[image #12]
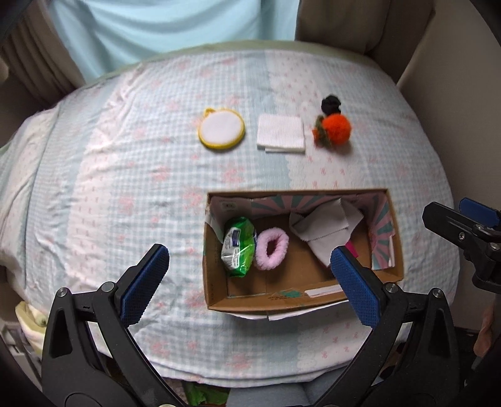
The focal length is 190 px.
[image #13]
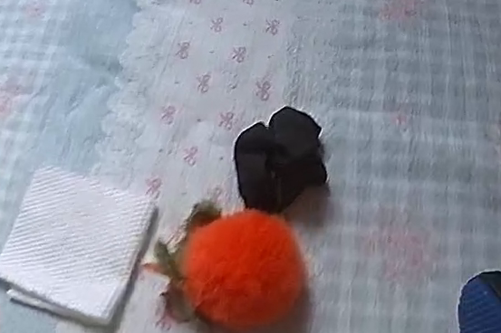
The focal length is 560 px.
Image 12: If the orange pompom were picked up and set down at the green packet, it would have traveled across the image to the left.
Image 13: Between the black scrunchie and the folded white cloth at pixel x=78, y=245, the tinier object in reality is the black scrunchie.
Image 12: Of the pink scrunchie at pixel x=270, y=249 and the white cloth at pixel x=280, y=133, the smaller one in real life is the pink scrunchie.
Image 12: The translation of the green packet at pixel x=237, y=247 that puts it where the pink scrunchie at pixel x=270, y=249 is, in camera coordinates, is 5.5 cm right, 0.8 cm down and 1.7 cm forward.
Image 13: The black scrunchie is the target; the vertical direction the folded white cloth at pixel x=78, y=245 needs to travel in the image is up.
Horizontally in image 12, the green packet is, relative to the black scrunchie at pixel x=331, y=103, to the left.
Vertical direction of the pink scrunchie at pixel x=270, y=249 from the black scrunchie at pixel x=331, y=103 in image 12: down
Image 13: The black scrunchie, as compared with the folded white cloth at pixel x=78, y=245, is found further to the right in the image.
